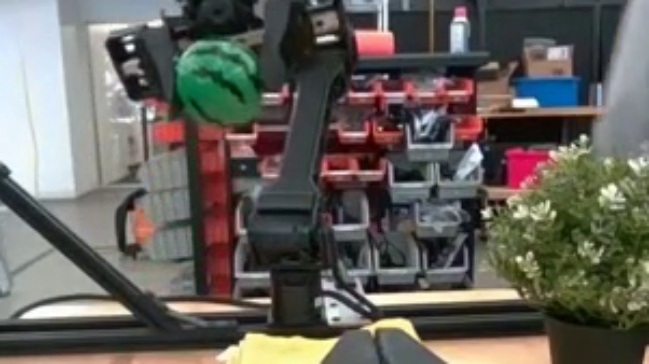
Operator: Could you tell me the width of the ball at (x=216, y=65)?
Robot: 5.5 cm
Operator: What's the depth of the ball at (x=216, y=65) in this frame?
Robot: 45.1 cm
